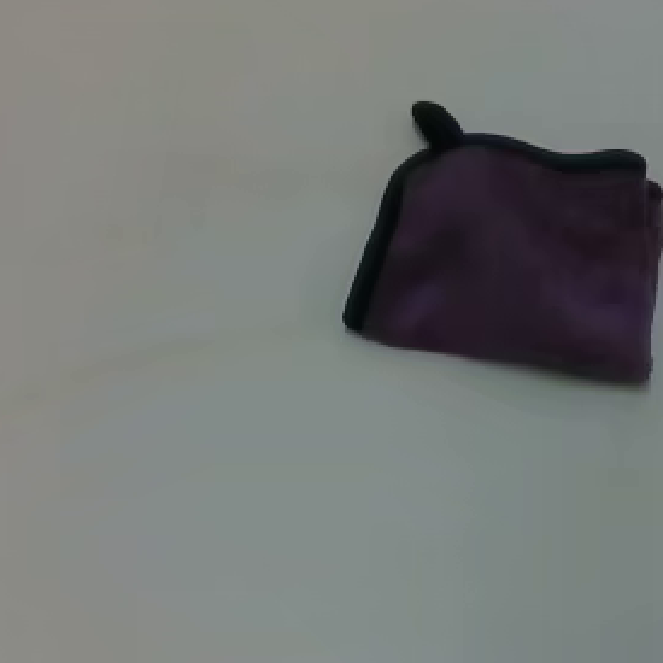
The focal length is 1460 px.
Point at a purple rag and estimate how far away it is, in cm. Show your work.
Pixel: (514, 254)
Opposite edges: (378, 216), (655, 284)
Apparent size = √((655 - 378)² + (284 - 216)²) = 285 px
Real size ≈ 11.7 cm
Depth = focal length × real size / apparent size = 1460 × 11.7 / 285 = 59.9 cm
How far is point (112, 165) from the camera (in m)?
0.632
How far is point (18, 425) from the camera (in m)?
0.562
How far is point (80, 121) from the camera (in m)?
0.644
